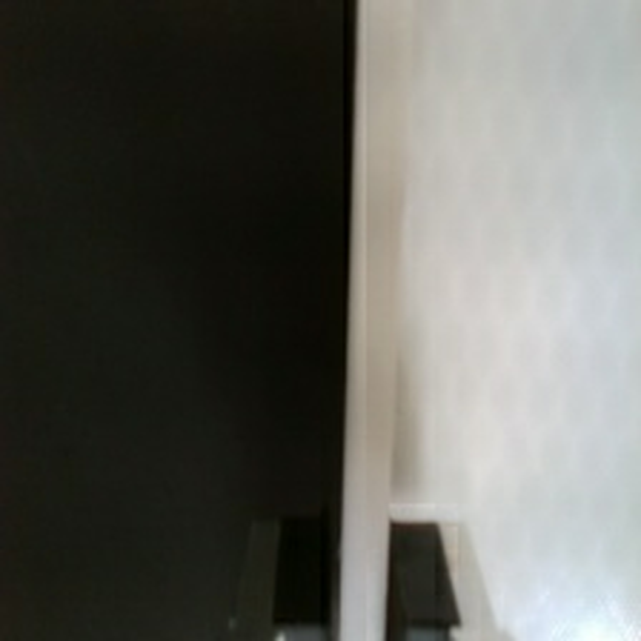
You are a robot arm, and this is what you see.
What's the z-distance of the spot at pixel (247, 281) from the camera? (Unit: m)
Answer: around 0.09 meters
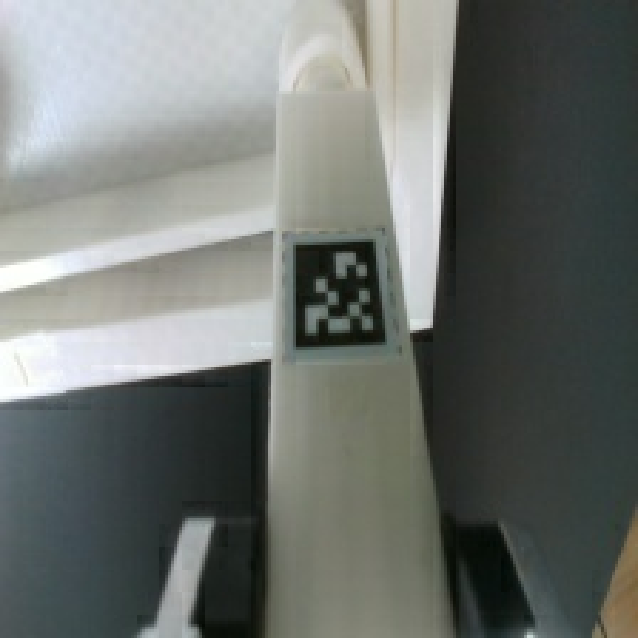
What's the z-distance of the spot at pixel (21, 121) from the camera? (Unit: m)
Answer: around 0.19 meters
